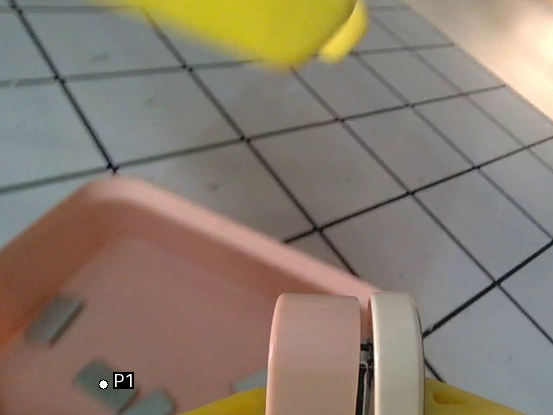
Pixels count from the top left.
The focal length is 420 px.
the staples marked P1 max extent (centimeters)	3
